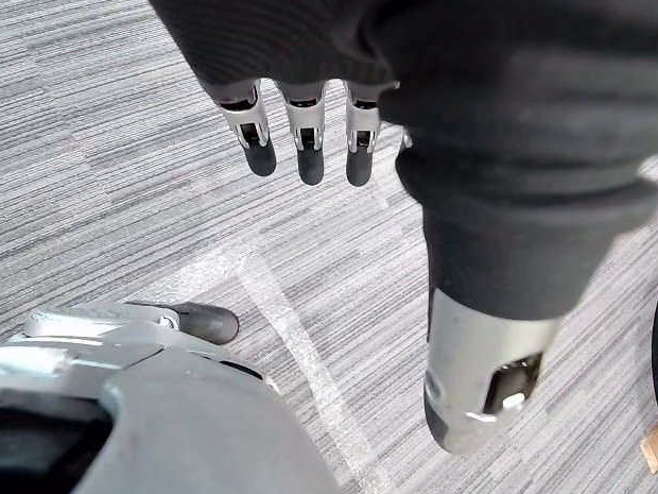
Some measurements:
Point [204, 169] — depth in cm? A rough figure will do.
It's roughly 57 centimeters from the lens.
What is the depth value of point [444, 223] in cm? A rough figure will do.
Roughly 6 centimeters.
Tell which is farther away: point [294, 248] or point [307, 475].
My answer is point [294, 248].
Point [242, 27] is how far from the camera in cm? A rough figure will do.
It's about 7 centimeters away.
